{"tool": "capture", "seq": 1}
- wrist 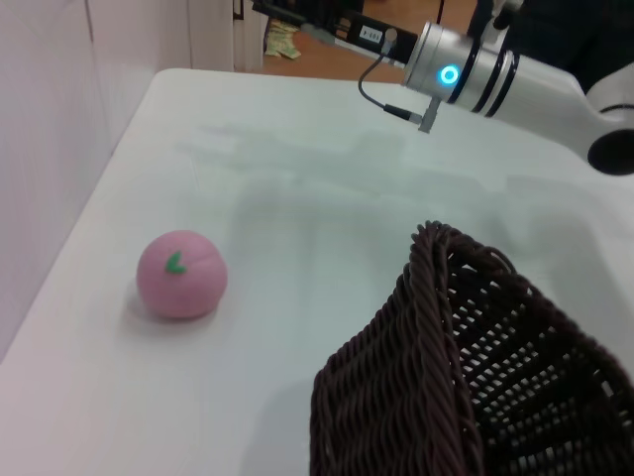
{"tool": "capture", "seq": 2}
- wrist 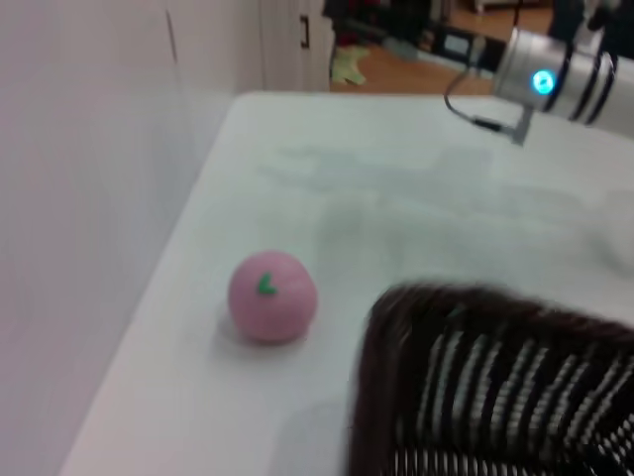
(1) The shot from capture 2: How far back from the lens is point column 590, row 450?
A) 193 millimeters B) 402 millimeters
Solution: B
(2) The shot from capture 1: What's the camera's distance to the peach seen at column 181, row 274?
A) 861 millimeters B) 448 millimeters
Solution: B
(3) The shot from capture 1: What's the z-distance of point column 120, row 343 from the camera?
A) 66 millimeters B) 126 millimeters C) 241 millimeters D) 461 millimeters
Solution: D
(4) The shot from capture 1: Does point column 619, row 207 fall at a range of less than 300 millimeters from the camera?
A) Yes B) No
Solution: B
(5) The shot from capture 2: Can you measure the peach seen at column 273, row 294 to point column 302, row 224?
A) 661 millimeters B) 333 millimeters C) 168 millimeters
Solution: C
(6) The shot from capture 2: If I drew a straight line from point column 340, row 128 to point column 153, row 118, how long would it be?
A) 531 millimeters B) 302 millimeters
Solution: B
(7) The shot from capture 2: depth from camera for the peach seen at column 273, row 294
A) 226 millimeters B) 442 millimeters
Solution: B
